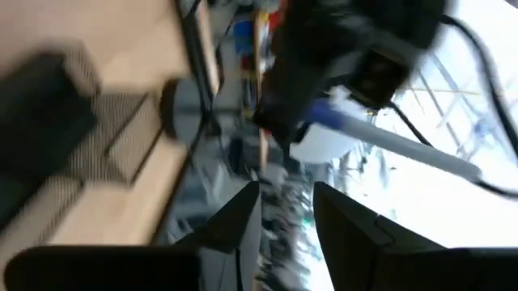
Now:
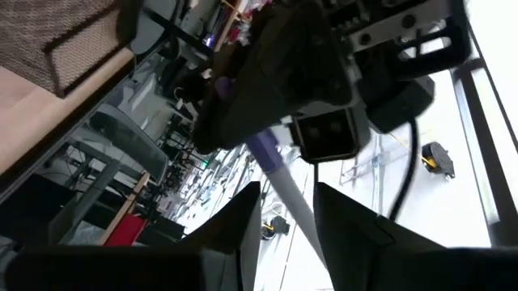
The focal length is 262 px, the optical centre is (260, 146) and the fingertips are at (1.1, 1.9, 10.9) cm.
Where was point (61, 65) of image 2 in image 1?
[121, 158]
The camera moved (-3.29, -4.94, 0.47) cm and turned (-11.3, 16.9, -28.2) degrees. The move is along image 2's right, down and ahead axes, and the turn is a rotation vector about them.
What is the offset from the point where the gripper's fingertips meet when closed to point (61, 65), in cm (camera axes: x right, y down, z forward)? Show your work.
Match in image 1: (121, 158)
Lens distortion: small
Corrected for the turn = (121, 158) rotated by (11.3, -16.9, 28.2) degrees = (23, -6)
Disparity in y = -6 - 65 = -71 px
Pixels from centre = -6 - 146 = -152 px
Depth = (focal length * move down - pixels from centre * move ahead) / disparity = (262 * (-4.94) - (-152) * 0.47) / (-71) = (-1294.28 - (-71.44)) / (-71) = -1222.84 / (-71) = 17.2 cm
Right of the camera ~ -13.3 cm
Down from the camera ~ -5.4 cm
Offset = (right, down, depth) - fingertips = (-13.3, -5.4, 17.2) - (1.1, 1.9, 10.9) = (-14.4, -7.3, 6.3) cm
Between the fingers? no
